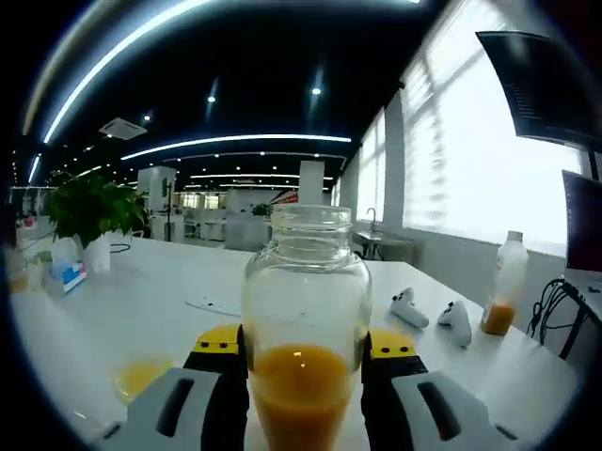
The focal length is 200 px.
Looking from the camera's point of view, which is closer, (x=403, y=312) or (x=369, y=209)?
(x=403, y=312)

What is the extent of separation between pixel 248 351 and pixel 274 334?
0.072ft

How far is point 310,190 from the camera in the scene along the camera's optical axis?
4.71 m

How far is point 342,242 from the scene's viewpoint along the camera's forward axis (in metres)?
0.09

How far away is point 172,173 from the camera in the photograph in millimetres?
4188

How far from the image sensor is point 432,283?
1.972 feet

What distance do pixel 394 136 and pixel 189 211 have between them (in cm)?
448.8

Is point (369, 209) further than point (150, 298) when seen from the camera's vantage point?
Yes

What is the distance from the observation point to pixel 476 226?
85.0 cm

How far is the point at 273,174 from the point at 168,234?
279.7 cm

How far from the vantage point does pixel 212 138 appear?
141.16 inches

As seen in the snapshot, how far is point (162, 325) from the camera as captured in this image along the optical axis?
0.25m

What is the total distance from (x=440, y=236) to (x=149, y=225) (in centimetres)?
428.5

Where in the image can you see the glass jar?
[306,310]

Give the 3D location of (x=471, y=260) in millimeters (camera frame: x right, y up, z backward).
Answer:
(924, -165, -859)

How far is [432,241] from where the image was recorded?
4.340ft

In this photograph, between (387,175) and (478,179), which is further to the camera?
(387,175)

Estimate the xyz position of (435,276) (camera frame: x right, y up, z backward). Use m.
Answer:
(0.906, -0.323, -1.210)
